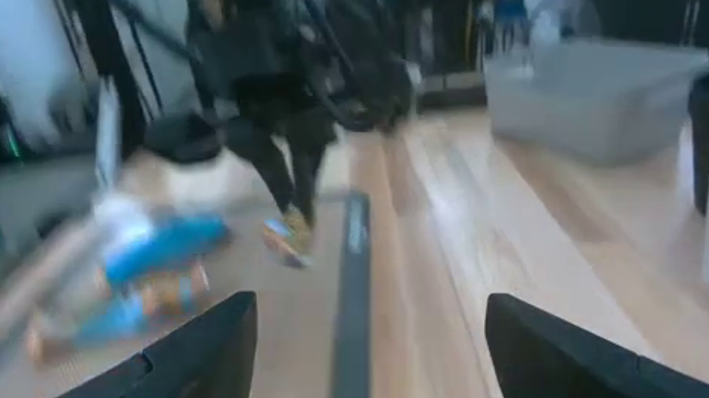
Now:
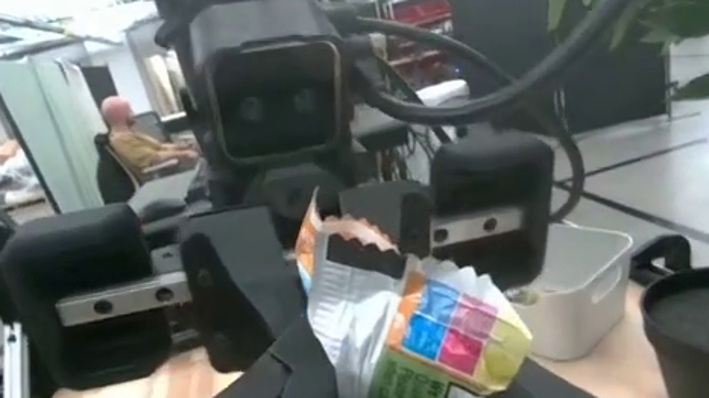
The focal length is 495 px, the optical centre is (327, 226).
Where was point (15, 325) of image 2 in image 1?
[111, 85]
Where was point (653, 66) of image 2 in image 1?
out of view
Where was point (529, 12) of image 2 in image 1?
out of view
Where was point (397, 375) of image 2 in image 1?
moved
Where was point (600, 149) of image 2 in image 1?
out of view
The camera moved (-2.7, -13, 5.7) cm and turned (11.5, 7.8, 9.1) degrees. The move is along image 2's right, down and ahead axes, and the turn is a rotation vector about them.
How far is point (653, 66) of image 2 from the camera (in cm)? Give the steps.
Same point in image 1: out of view, so can't triangulate
Depth ≈ 400.7 cm
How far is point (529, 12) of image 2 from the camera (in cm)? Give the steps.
Same point in image 1: out of view, so can't triangulate
Depth ≈ 347.8 cm
